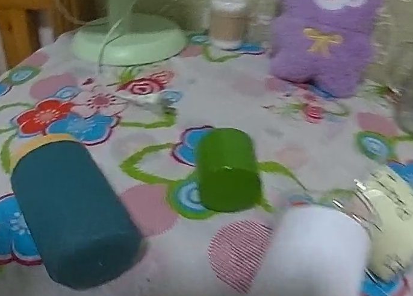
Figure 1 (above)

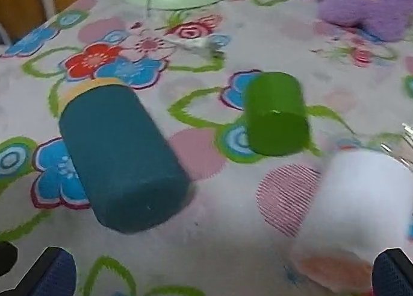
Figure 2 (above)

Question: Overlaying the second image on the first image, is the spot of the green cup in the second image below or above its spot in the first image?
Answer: Above.

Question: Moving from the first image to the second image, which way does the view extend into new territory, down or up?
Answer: Down.

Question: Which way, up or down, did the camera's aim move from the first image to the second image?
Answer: Down.

